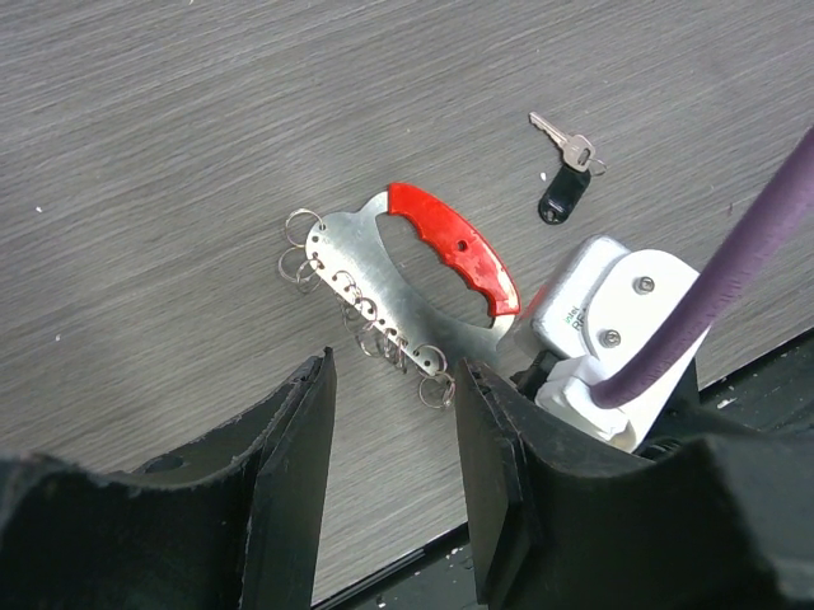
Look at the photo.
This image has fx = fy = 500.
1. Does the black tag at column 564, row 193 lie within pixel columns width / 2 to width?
yes
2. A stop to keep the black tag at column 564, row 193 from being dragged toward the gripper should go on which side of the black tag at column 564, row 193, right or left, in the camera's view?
left
